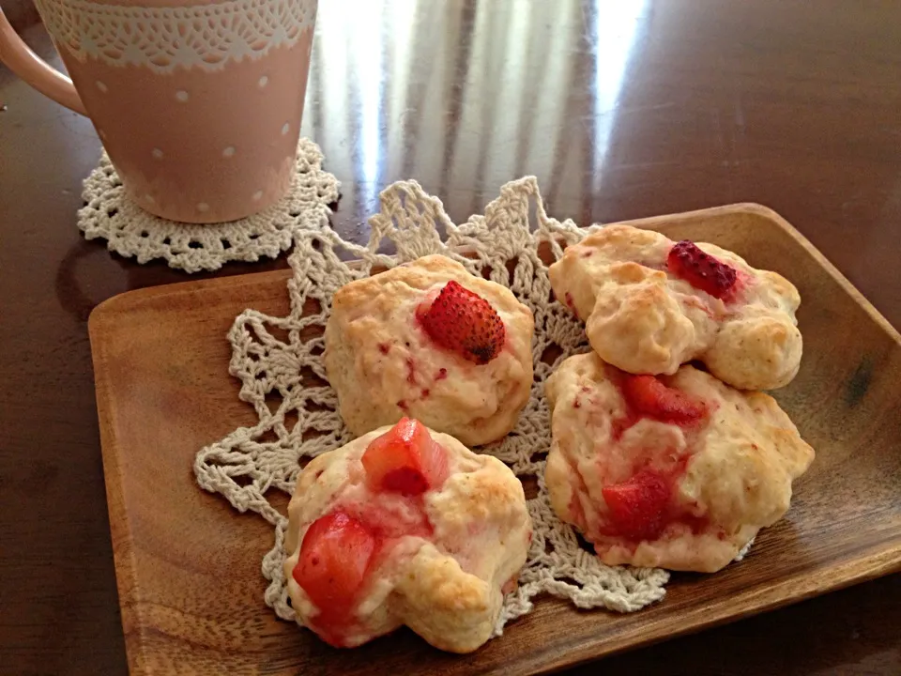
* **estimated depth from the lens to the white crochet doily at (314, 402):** 14 inches
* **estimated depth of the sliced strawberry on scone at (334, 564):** 12 inches
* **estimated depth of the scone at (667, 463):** 13 inches
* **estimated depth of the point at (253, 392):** 14 inches
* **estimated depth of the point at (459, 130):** 19 inches
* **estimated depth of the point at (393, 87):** 20 inches
